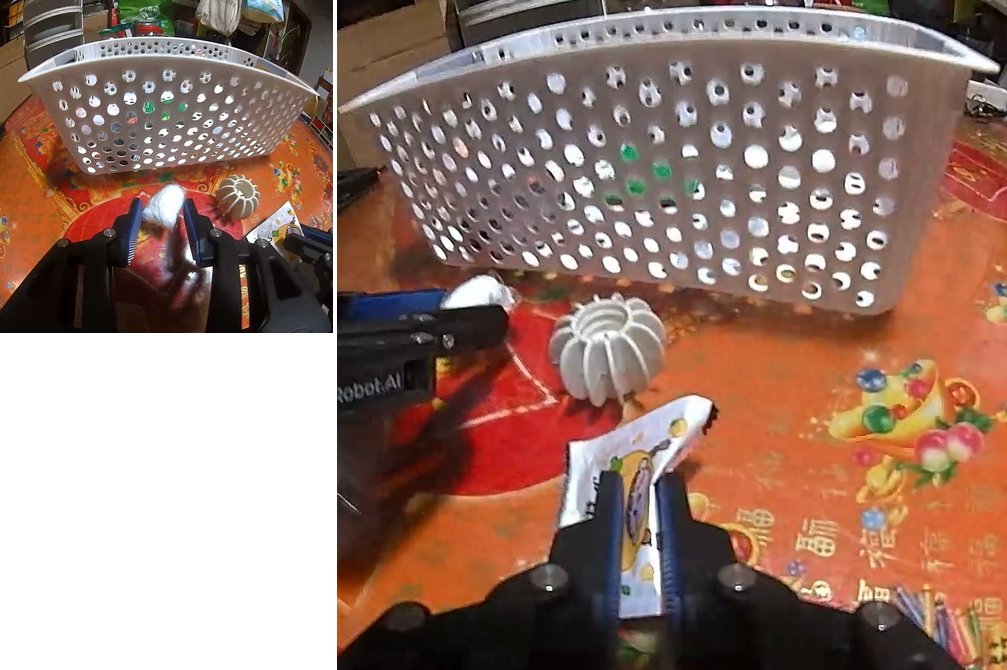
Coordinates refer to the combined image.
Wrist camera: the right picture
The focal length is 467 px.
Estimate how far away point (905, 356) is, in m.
0.179
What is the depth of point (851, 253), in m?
0.164
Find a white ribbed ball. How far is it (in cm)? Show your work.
Pixel: (609, 359)
Edge pixels: (561, 382), (657, 316)
Span in the image = √((657 - 561)² + (382 - 316)²) = 116 px
Physical span ≈ 4.2 cm
Depth = focal length · physical span / span in the image = 467 · 4.2 / 116 = 16.9 cm
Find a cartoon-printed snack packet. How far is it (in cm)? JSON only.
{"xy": [651, 435], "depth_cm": 14.7}
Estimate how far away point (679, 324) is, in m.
0.211
